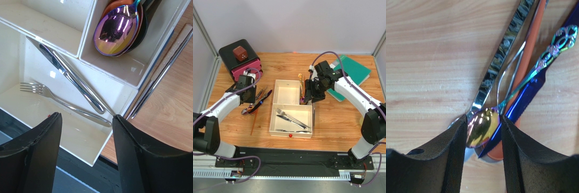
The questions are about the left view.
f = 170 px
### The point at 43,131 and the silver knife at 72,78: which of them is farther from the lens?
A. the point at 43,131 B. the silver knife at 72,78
B. the silver knife at 72,78

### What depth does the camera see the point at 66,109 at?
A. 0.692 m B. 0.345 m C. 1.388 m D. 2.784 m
B. 0.345 m

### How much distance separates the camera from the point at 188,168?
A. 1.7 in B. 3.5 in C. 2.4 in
A. 1.7 in

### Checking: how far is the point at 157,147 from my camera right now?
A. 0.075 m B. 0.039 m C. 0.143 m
A. 0.075 m

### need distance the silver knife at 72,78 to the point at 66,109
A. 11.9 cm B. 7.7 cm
B. 7.7 cm

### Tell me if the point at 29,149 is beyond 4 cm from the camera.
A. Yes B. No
A. Yes

